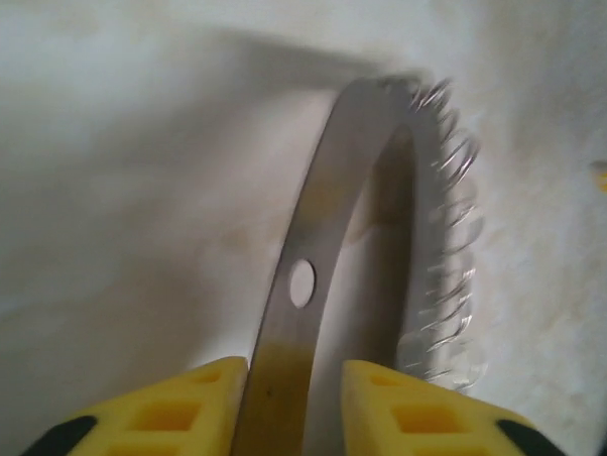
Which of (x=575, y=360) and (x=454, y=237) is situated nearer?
(x=454, y=237)

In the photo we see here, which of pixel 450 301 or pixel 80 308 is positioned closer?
pixel 80 308

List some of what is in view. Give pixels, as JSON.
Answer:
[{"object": "keyring", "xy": [315, 250]}]

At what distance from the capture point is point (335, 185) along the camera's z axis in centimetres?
13.2

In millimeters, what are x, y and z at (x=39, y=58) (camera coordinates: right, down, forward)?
(-53, -34, 77)

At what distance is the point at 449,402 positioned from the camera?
2.80 inches

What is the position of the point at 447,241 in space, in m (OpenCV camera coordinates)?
(0.065, 0.006, 0.181)

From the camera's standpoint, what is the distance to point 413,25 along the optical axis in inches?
6.50

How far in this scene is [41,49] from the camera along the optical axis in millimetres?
77

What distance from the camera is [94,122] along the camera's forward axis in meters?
0.084

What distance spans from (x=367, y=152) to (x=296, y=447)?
0.099 metres

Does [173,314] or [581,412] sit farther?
[581,412]

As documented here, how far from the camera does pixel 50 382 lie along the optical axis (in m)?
0.078

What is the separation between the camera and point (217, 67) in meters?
0.104

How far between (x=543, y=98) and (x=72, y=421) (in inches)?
12.20

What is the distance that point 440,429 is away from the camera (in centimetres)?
7.2

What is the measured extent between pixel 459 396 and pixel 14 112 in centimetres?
10.0

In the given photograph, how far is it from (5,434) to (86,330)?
0.023 m
